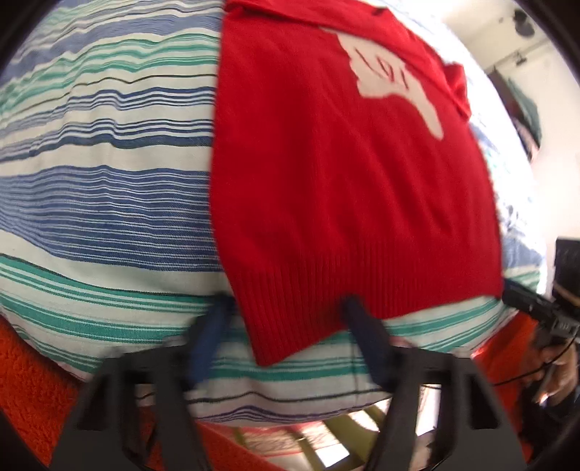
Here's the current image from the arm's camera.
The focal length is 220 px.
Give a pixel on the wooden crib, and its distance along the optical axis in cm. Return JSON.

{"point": null, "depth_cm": null}

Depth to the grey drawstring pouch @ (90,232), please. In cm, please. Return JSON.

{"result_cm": null}

